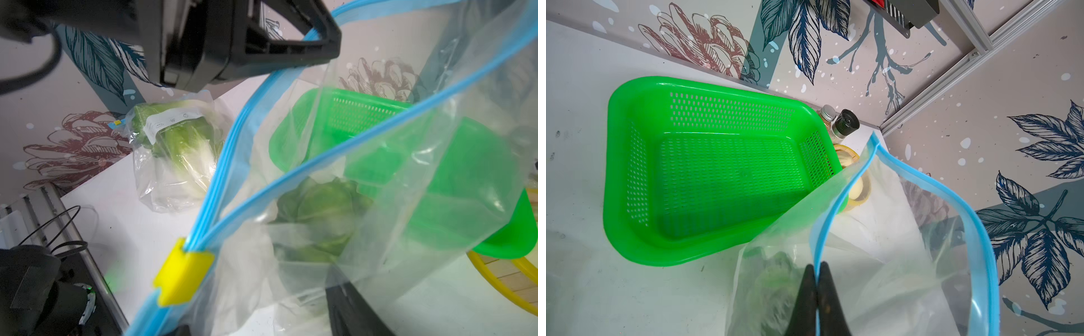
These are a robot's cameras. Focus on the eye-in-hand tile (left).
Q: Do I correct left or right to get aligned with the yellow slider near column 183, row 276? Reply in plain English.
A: In the photo, the yellow slider near column 183, row 276 is found to the left of the gripper.
